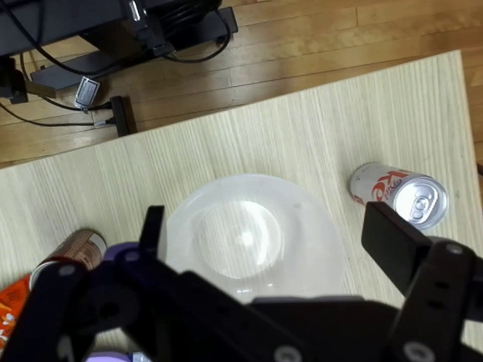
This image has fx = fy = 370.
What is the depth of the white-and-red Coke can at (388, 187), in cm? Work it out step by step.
Real size ≈ 11.0 cm
Edges: (353, 172), (446, 212)
Size in the image = √((446 − 353)² + (212 − 172)²) = 101 px
Distance = focal length × real size ÷ size in the image = 370 × 11.0 ÷ 101 = 40.3 cm
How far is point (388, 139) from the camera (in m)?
0.451
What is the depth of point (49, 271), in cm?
10.6
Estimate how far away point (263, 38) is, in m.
1.130
